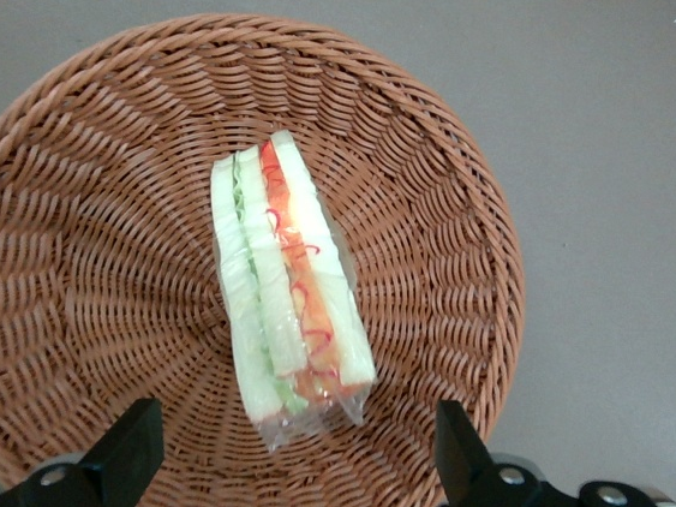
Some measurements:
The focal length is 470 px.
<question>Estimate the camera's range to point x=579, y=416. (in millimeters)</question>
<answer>about 314 millimeters</answer>
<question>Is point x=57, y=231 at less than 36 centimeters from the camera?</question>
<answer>yes</answer>
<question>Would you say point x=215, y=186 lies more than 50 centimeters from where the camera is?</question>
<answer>no</answer>
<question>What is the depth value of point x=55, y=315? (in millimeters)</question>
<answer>about 266 millimeters</answer>
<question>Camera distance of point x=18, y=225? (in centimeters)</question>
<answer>about 24.0 centimeters</answer>
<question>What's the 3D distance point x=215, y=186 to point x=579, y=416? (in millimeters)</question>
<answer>about 280 millimeters</answer>
